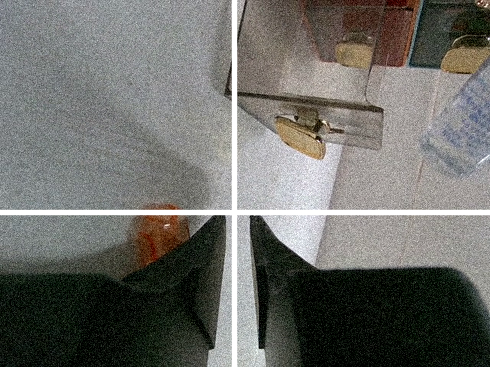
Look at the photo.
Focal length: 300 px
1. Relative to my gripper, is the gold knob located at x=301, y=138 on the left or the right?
right
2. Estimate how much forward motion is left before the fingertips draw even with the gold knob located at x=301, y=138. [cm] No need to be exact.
3
